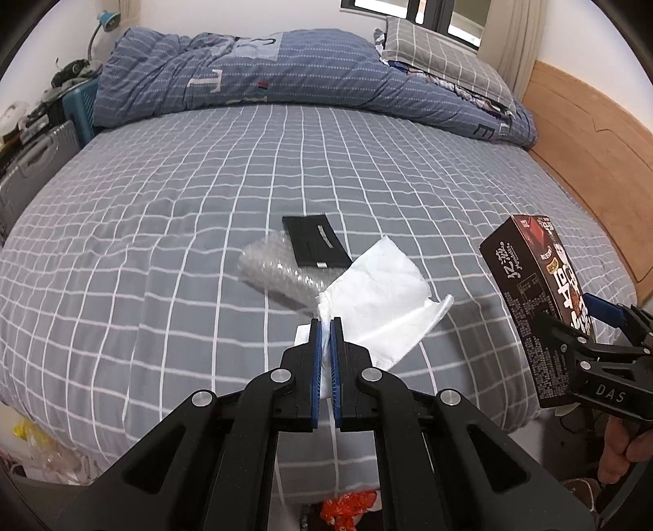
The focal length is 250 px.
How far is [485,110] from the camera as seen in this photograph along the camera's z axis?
76.0 centimetres

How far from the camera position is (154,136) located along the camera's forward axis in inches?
21.13

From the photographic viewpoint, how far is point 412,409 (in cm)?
6.0

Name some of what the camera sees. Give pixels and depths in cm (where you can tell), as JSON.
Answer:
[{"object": "bed", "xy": [163, 229], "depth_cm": 29.6}, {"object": "white tissue", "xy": [384, 294]}]

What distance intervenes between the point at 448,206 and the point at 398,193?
10.0cm

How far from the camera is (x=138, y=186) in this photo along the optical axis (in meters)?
0.361

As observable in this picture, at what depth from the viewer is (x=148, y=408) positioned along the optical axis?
6.11 inches

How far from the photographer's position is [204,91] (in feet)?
2.094

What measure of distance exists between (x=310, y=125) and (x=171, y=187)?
43.1 centimetres

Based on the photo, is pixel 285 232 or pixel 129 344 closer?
pixel 129 344

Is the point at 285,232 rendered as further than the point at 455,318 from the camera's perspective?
Yes

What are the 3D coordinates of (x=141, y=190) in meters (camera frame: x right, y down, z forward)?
(-0.329, -0.140, 0.352)

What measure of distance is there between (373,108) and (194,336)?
922mm

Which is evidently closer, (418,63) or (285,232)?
(285,232)

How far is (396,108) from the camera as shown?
29.93 inches

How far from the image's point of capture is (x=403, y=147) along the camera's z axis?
593 millimetres

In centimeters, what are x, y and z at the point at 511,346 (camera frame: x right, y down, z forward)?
(23.3, 9.6, 23.5)

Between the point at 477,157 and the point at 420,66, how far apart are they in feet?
1.467
